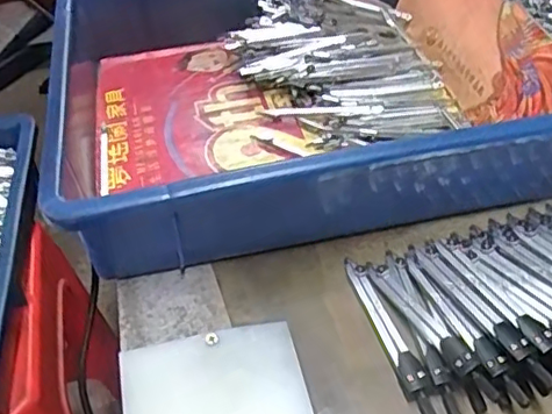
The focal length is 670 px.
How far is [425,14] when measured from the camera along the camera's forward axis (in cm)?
54.9

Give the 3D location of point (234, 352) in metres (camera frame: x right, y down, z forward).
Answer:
(-0.022, 0.078, 0.357)

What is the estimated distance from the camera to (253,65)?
0.528 m

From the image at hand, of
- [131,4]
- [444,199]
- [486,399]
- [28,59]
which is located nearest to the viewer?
[486,399]

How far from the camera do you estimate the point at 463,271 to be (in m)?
0.371

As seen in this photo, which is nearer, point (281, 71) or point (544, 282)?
point (544, 282)

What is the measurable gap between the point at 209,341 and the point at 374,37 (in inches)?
11.90

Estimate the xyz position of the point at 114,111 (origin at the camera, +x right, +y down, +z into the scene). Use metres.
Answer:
(-0.128, -0.076, 0.530)

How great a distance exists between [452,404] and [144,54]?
0.392m

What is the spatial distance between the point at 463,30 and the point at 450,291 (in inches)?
8.88

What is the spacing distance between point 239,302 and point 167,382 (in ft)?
0.205

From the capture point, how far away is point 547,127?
37.9cm

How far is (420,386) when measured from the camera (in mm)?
339

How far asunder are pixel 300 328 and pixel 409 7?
0.326 m

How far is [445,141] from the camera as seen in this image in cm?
37.3

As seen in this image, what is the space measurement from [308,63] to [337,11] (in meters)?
0.066

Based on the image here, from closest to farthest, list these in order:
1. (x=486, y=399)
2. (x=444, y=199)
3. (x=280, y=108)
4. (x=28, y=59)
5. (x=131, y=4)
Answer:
(x=486, y=399) → (x=444, y=199) → (x=280, y=108) → (x=131, y=4) → (x=28, y=59)

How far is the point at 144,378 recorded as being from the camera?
35.7 cm

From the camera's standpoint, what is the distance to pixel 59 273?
721 millimetres

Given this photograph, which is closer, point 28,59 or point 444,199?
point 444,199

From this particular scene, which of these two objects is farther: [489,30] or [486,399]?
[489,30]

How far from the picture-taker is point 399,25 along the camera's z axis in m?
0.567

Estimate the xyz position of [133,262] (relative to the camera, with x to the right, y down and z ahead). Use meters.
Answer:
(-0.085, 0.033, 0.398)
